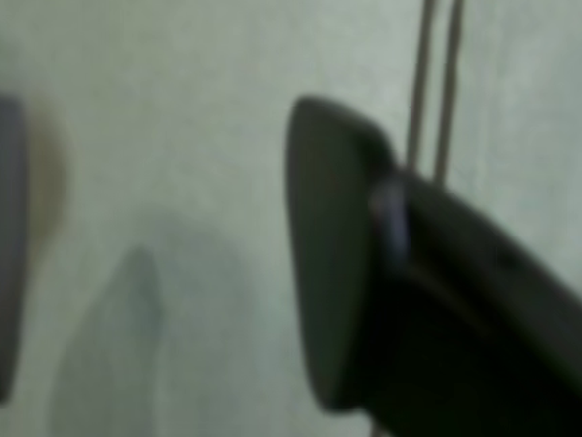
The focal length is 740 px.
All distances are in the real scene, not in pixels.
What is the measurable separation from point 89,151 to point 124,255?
2.4 centimetres

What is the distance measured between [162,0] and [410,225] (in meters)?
0.088

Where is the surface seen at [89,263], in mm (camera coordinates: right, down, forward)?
(-43, 10, 153)

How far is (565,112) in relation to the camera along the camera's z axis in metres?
0.197

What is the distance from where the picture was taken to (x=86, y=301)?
6.05 inches

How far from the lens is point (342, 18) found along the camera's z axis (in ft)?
0.555

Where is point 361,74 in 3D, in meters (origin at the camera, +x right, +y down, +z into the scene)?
(0.015, -0.033, 0.173)

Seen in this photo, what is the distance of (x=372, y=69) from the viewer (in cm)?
17.4

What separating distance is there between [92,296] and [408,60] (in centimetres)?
9.0

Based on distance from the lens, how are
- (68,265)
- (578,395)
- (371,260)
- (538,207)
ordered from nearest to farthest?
(578,395)
(371,260)
(68,265)
(538,207)

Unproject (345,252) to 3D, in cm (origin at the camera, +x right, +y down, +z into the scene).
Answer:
(0.6, 0.4, 9.3)

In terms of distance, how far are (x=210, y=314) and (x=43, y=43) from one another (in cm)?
6.9

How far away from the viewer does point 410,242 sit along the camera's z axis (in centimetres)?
8.7

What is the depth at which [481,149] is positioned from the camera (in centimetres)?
18.9

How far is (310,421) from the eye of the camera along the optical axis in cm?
18.0

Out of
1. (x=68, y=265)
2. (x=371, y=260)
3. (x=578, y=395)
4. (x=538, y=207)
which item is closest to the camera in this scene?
(x=578, y=395)

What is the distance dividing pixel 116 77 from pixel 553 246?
0.389 ft

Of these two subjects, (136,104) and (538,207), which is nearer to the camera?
(136,104)

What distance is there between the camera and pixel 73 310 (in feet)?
0.501

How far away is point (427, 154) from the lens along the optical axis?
7.20 inches

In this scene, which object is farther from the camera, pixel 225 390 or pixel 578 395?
pixel 225 390
